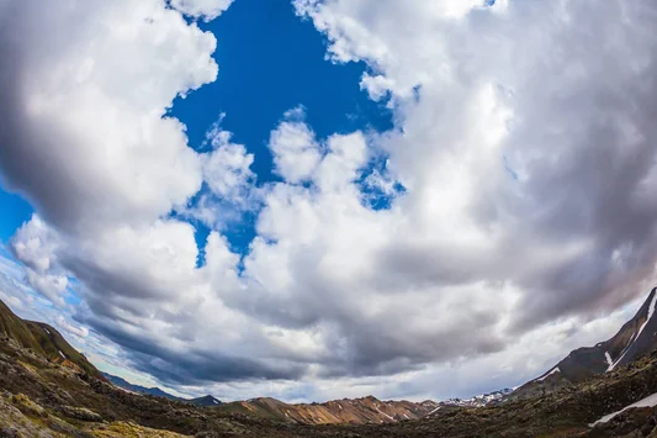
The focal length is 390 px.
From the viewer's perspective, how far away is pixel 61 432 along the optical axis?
59.9 metres

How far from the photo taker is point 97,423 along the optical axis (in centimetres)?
7883

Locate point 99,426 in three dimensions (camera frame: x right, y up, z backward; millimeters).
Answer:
(-43973, -39724, -75431)

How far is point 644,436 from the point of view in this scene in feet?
247

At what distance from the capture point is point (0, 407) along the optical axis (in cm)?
5113

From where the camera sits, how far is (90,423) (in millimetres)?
77107

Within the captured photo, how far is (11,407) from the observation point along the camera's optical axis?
5381 cm

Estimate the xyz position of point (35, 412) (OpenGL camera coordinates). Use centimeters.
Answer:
(-4569, -3013, -6149)

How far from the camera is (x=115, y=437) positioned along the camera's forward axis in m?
68.4

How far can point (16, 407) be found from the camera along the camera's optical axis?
5716 centimetres

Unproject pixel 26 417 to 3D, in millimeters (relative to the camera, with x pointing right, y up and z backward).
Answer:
(-42516, -27927, -55590)

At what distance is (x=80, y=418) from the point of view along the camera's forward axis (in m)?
79.6
